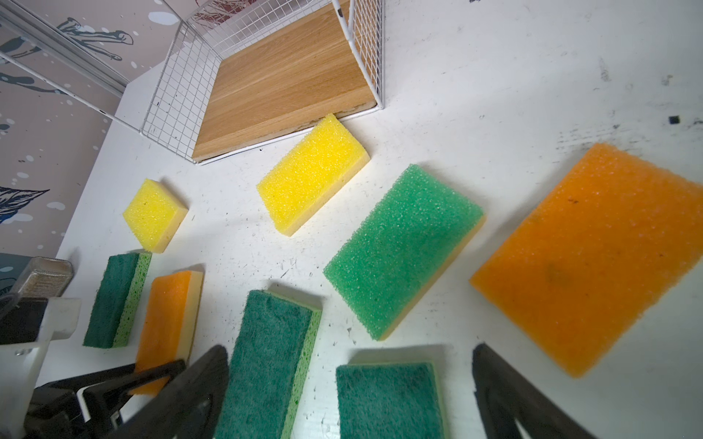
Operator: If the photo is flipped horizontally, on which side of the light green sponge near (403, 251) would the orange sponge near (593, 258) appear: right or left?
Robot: left
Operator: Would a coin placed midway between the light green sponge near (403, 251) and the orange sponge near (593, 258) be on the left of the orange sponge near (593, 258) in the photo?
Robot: yes
